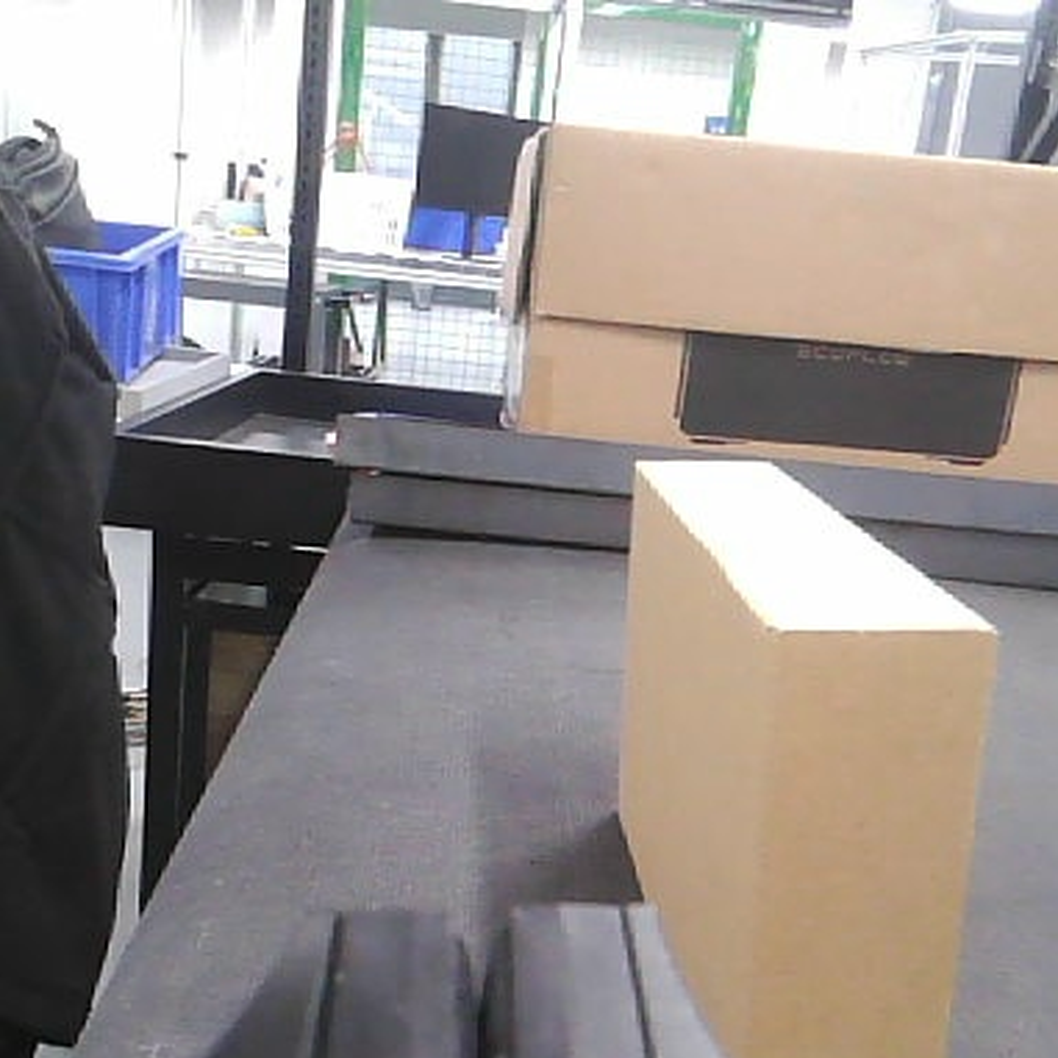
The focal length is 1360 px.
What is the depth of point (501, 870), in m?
0.500
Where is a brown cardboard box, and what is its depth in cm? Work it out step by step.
Pixel: (865, 306)
Edges: (834, 458), (862, 154)
Size in pixels = √((862 - 834)² + (458 - 154)²) = 305 px
Actual size ≈ 21.0 cm
Depth = focal length × actual size / size in pixels = 1360 × 21.0 / 305 = 93.6 cm
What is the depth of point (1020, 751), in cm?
66.8
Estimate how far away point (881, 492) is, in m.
0.974
